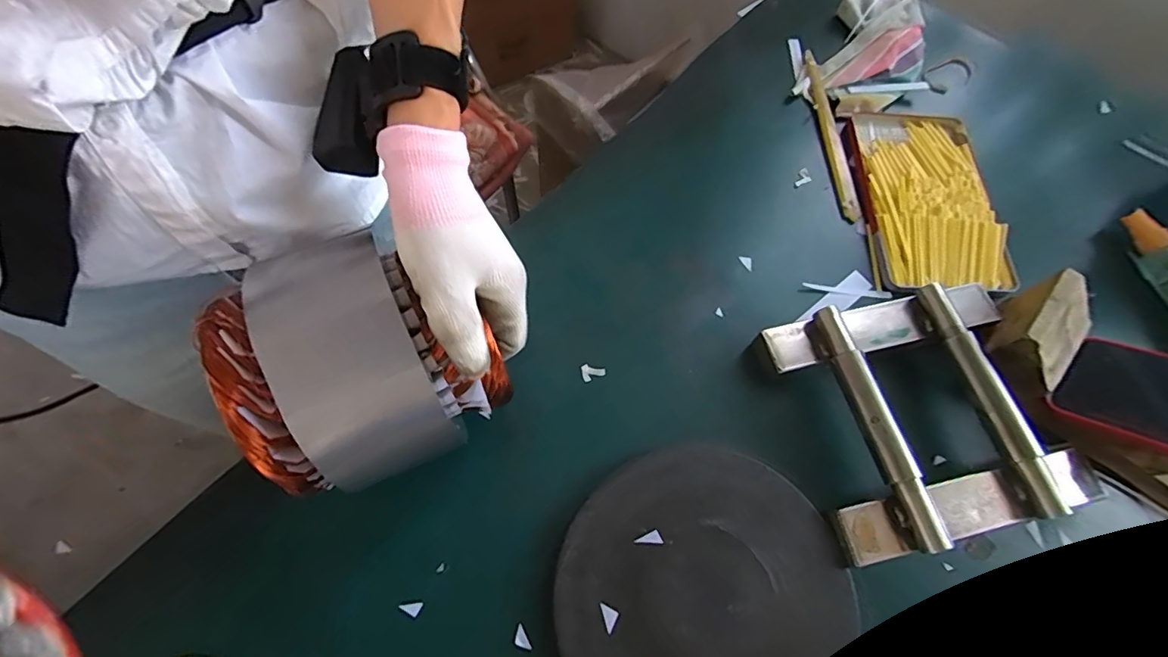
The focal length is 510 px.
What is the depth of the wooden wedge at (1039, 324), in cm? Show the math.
Edge pixels: (1070, 268), (1049, 392)
True size ≈ 9.8 cm
Size in pixels = √((1070 − 1049)² + (392 − 268)²) = 126 px
Distance from the camera = focal length × true size ÷ size in pixels = 510 × 9.8 ÷ 126 = 39.7 cm
